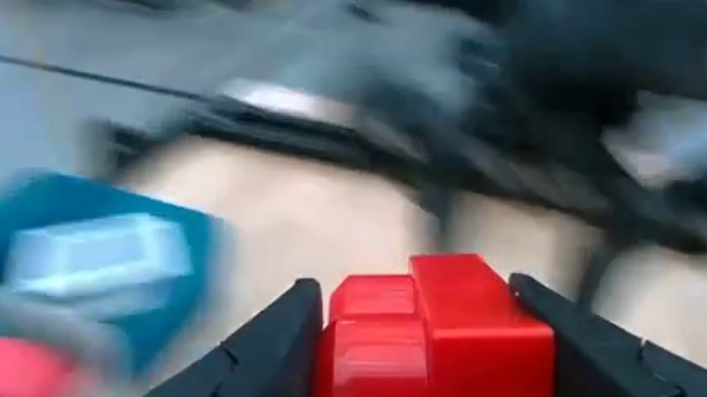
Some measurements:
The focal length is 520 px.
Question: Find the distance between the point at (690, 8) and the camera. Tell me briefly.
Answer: The point at (690, 8) sits 7.1 inches from the camera.

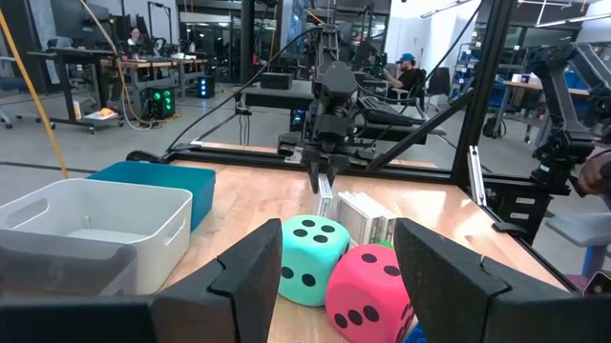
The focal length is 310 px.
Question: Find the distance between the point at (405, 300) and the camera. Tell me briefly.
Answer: The point at (405, 300) sits 11.2 inches from the camera.

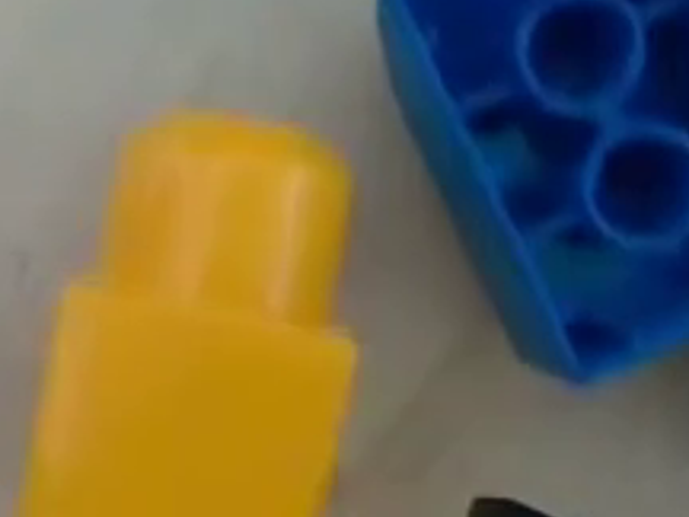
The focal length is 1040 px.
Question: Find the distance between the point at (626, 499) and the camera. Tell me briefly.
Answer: The point at (626, 499) sits 5.9 inches from the camera.

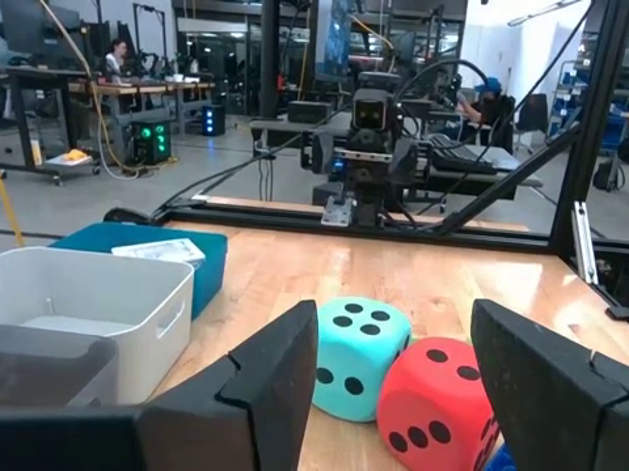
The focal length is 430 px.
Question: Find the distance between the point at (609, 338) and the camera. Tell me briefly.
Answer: The point at (609, 338) sits 19.2 inches from the camera.

